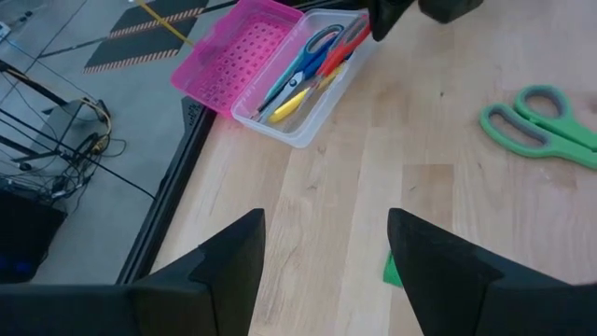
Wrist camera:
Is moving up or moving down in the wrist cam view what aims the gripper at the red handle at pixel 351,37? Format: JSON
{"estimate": "up"}

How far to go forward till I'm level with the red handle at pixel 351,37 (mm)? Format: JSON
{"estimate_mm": 329}

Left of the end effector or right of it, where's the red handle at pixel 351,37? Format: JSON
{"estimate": "right"}

